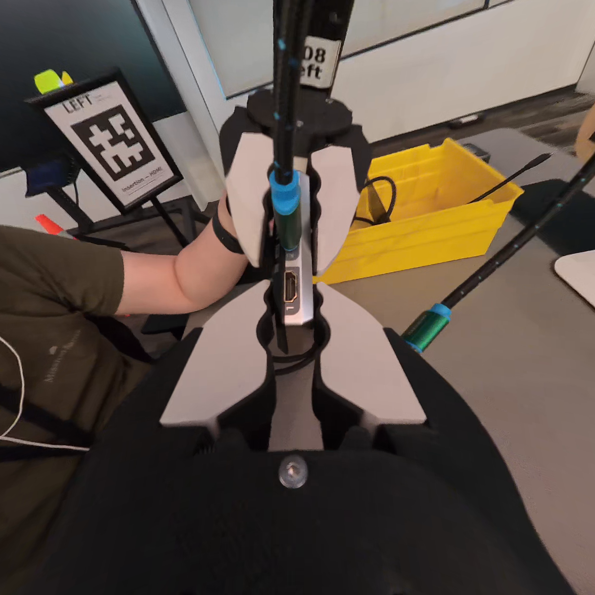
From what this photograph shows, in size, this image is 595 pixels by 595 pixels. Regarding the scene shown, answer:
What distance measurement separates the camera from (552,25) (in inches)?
79.77

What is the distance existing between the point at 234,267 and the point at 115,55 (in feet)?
4.305

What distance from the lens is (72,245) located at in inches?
13.58

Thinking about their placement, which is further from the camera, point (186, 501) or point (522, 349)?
point (522, 349)

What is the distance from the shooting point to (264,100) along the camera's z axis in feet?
0.556

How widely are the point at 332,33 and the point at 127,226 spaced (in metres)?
3.425

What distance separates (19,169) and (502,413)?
13.134 ft

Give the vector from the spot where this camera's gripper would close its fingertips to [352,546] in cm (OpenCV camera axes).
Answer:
(1.0, 4.8, -10.4)

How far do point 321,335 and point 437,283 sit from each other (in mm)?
328

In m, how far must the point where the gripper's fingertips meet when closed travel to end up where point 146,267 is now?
0.332

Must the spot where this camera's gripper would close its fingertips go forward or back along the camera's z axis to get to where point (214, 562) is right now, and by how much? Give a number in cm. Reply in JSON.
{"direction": "back", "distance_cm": 10.6}

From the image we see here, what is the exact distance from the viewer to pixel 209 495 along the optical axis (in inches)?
1.84

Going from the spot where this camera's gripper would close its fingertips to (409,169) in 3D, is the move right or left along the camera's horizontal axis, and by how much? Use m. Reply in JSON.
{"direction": "right", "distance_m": 0.211}

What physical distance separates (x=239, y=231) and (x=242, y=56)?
2.919m

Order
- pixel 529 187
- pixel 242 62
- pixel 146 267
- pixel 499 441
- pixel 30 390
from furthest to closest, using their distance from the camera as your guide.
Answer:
pixel 242 62 > pixel 529 187 > pixel 146 267 > pixel 30 390 > pixel 499 441

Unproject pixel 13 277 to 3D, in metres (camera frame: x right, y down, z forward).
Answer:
(-0.336, -0.024, 0.295)

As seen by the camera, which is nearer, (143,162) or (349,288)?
(349,288)

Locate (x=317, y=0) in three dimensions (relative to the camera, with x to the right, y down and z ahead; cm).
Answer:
(1.1, -16.0, 13.5)

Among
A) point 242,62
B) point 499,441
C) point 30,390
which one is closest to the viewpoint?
point 499,441

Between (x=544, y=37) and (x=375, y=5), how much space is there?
4.725ft

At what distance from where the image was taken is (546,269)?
333 millimetres

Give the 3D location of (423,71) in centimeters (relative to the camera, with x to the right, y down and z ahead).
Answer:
(111.4, -199.8, 220.3)

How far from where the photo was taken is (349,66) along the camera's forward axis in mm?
2176

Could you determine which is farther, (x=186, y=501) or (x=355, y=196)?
(x=355, y=196)

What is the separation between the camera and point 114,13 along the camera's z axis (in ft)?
3.068

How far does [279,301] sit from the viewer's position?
0.365 feet

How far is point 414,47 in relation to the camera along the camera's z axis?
6.899 feet
